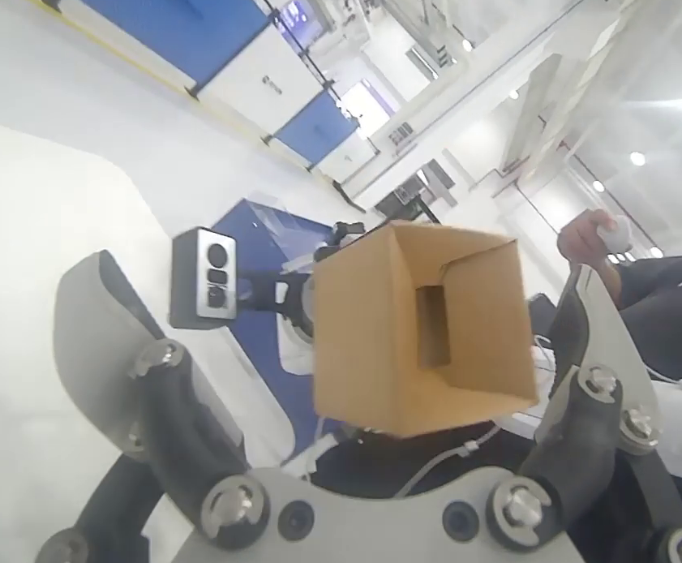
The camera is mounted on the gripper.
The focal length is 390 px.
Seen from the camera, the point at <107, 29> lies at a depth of 2.87 metres.
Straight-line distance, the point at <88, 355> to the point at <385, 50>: 7.51 metres.
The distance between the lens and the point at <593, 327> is 0.09 metres.
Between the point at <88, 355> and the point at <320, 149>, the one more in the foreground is the point at <88, 355>.
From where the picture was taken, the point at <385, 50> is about 6.37 metres away.
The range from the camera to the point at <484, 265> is 0.17 metres.
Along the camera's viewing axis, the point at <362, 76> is 6.44 metres out.
